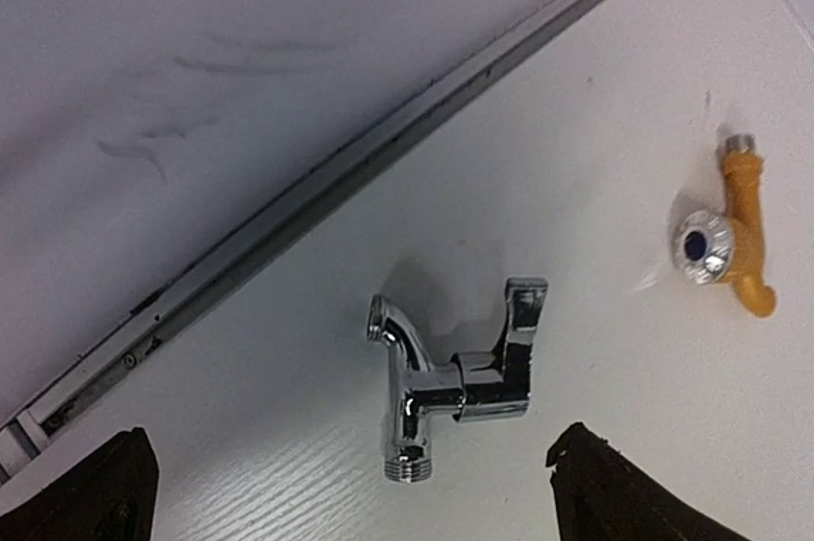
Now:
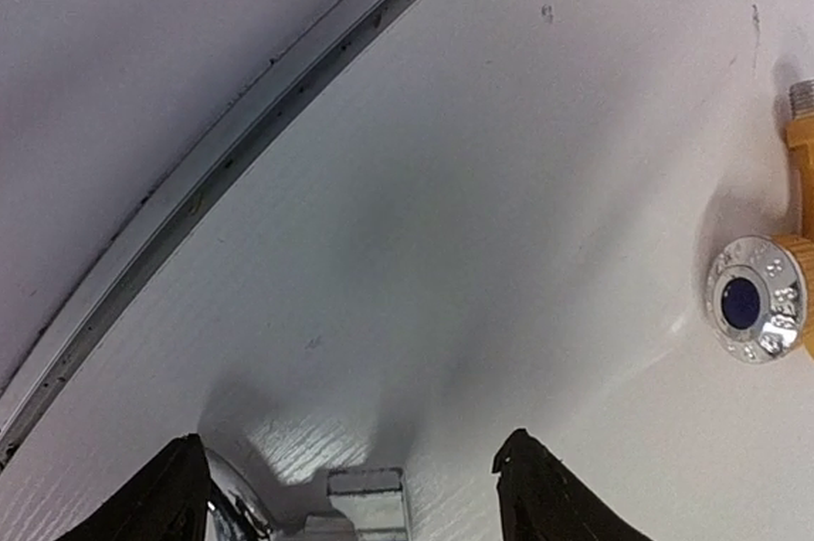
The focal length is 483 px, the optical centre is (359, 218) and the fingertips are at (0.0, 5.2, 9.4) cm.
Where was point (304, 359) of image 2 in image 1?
[455, 251]
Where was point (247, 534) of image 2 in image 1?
[411, 359]
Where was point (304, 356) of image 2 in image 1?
[455, 250]
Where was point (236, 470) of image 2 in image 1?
[409, 318]
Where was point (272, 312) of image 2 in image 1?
[438, 221]
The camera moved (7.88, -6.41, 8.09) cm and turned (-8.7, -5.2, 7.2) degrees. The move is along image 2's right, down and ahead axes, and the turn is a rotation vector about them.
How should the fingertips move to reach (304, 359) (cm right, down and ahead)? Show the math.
Match in image 1: (455, 251)
Lens distortion: small
With the camera's turn undone = (455, 251) rotated by (8.7, 5.2, -7.2) degrees = (501, 162)
Disparity in x = 501 - 304 = 197 px
Pixels from centre = 501 - 359 = 142 px
Depth = (focal length * move right - pixels from centre * move ahead) / disparity = (483 * 7.88 - 142 * 8.09) / 197 = (3806.04 - 1148.78) / 197 = 2657.26 / 197 = 13.5 cm
Right of the camera: about -1.6 cm
Down from the camera: about 4.1 cm
From the fingertips = (right, down, depth) - fingertips = (-1.6, 4.1, 13.5) - (0.0, 5.2, 9.4) = (-1.6, -1.1, 4.1) cm
Between the fingers? no
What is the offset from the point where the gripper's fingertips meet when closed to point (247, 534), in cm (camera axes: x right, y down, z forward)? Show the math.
Match in image 1: (411, 359)
Lens distortion: too large to triangulate
Depth by eye: about 12.2 cm
Right of the camera: about -3.4 cm
Down from the camera: about 9.6 cm
From the fingertips = (right, down, depth) - fingertips = (-3.4, 9.6, 12.2) - (0.0, 5.2, 9.4) = (-3.4, 4.4, 2.8) cm
Between the fingers? no
